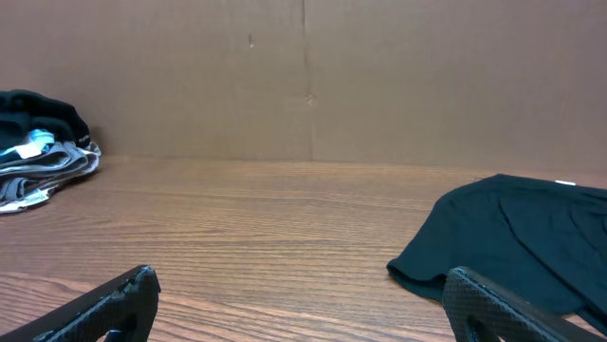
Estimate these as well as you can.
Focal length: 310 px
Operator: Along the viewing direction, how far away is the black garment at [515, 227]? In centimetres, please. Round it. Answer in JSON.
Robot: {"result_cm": 40}
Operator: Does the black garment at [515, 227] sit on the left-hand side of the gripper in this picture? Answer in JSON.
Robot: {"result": false}
